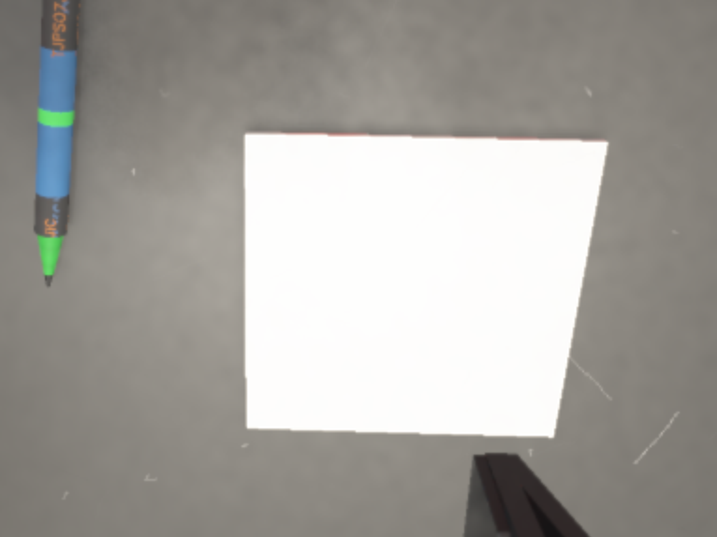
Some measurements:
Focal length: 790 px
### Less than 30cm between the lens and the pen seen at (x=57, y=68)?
Yes

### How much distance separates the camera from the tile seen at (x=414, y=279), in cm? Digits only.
20.9

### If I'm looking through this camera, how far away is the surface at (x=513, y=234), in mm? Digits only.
204

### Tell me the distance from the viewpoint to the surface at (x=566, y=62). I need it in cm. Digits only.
18.8

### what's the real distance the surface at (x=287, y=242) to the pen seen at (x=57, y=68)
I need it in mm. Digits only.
70

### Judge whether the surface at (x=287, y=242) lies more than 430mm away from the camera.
No

